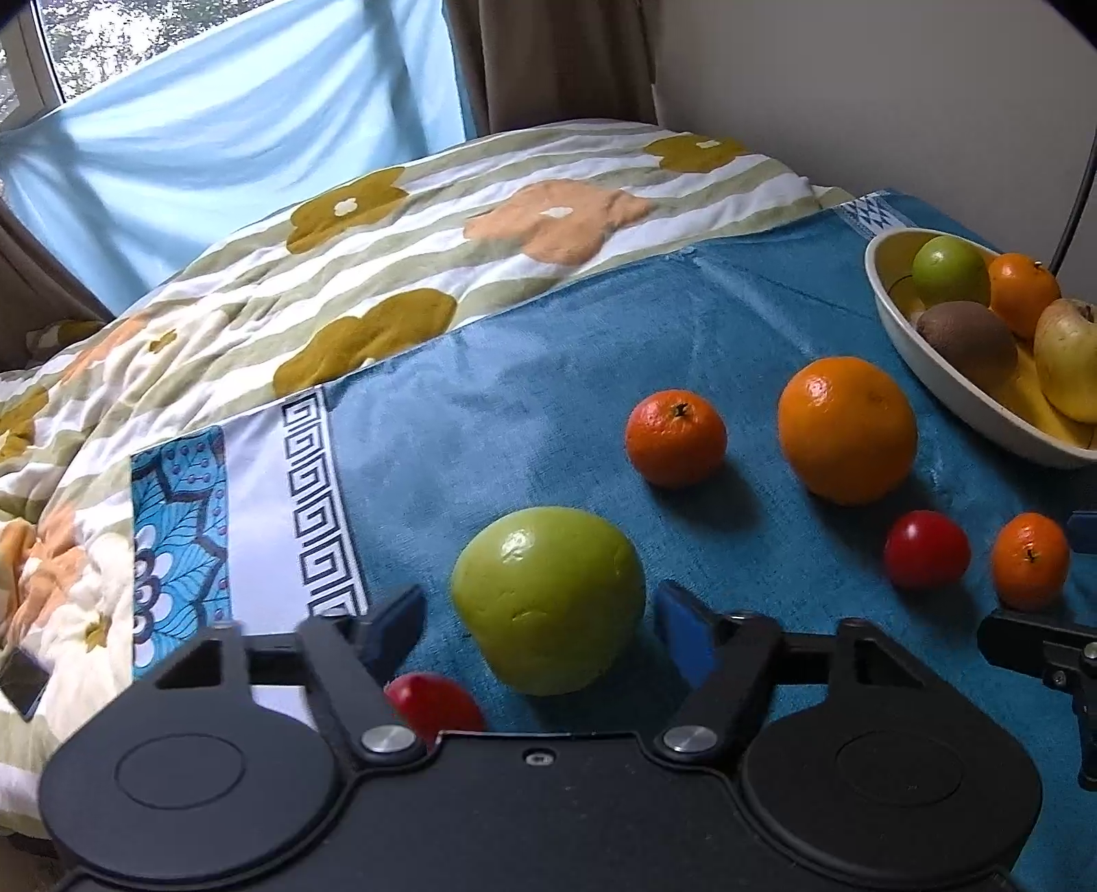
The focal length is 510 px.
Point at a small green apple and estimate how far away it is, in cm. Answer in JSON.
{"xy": [946, 270], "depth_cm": 19.8}
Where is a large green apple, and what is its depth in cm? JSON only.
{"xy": [546, 587], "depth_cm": 11.9}
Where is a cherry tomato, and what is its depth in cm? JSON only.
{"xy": [927, 552], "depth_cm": 13.5}
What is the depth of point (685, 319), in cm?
25.2
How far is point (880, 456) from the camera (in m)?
0.150
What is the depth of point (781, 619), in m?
0.156
